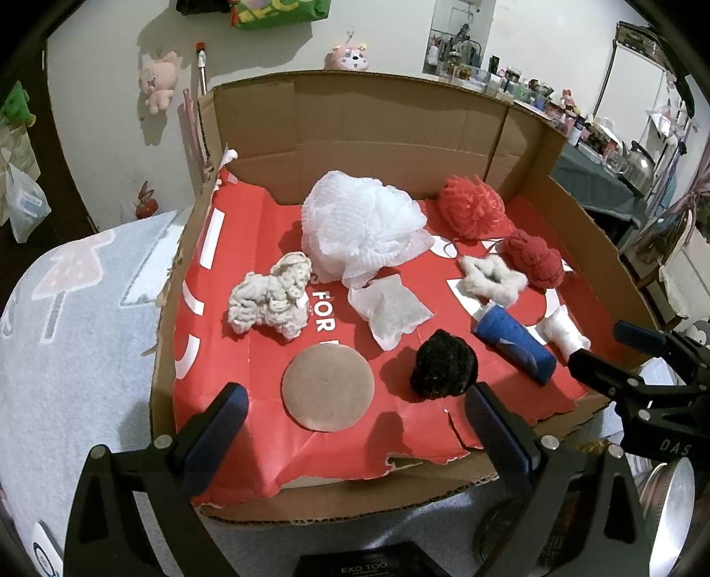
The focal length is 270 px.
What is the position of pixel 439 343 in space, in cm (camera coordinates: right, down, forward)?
(4.6, 1.9, 14.4)

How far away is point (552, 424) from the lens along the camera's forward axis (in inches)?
5.23

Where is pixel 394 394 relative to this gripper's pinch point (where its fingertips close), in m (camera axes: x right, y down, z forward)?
(0.024, 0.018, 0.030)

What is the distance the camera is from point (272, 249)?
0.712ft

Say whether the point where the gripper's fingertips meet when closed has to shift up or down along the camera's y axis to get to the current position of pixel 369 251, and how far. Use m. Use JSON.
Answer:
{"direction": "up", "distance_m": 0.070}

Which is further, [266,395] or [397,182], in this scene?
[397,182]

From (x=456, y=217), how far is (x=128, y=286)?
32.2cm

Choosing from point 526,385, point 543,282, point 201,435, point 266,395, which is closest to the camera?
point 201,435

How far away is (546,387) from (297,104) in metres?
0.307

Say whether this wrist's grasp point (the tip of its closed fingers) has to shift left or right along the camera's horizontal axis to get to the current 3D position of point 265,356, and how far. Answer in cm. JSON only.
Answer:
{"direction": "left", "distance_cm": 5.6}

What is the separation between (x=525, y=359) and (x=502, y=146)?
0.757ft

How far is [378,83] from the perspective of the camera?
6.81 inches

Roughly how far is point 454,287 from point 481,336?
0.049 metres

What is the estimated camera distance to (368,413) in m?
0.152

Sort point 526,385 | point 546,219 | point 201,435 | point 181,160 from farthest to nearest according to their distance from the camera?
point 181,160
point 546,219
point 526,385
point 201,435

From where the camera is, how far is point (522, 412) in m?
0.155

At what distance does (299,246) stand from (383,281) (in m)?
0.086

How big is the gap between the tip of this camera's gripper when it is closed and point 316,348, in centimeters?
4.3

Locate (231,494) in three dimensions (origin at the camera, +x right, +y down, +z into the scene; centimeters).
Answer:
(-6.1, 9.2, 10.1)

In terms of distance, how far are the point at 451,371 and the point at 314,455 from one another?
87 millimetres

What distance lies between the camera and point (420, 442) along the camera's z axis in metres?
0.140

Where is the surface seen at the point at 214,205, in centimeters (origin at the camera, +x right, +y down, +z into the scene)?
(-11.1, -8.0, 18.3)

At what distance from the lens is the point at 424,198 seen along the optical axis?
287 millimetres

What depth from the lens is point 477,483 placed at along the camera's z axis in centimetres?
10.0

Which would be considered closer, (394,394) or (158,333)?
(158,333)

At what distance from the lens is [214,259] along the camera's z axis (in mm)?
169

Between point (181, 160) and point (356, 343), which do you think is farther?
point (181, 160)
